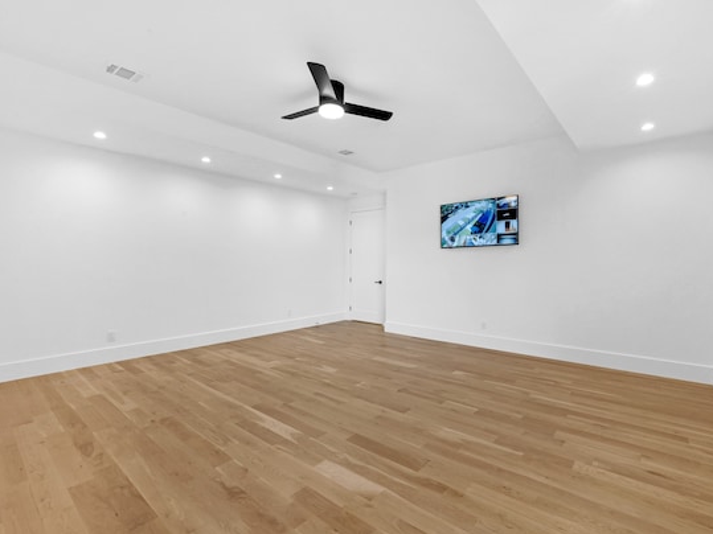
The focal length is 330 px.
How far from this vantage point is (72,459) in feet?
7.94

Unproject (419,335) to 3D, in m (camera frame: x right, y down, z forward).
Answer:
(1.19, 1.25, 6.01)

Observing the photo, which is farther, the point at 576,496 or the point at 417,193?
the point at 417,193

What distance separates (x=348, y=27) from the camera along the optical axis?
8.14 ft

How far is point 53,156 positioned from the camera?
4.46 m

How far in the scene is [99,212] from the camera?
480cm

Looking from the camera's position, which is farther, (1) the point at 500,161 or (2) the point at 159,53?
(1) the point at 500,161

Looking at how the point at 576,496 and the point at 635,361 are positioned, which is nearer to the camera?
the point at 576,496

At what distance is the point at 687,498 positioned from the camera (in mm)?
1761

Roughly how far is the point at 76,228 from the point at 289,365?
10.9ft

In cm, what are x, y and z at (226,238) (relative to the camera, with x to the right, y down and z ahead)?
(-225, -50, 603)

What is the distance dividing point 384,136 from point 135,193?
3.70m

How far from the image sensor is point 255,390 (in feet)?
11.8

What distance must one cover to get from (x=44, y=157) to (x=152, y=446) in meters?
4.00

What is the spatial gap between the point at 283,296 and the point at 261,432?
4.23 meters

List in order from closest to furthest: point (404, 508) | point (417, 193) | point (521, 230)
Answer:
point (404, 508)
point (521, 230)
point (417, 193)

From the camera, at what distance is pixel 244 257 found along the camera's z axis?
6249mm

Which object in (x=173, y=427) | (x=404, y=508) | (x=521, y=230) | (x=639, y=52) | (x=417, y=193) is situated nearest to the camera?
(x=404, y=508)

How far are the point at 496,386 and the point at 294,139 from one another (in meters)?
4.21

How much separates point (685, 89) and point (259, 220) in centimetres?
601

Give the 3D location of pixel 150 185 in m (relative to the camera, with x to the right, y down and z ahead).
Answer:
(-3.05, -1.21, 5.22)

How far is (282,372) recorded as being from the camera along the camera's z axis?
420 centimetres

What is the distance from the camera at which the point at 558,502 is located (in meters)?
1.78
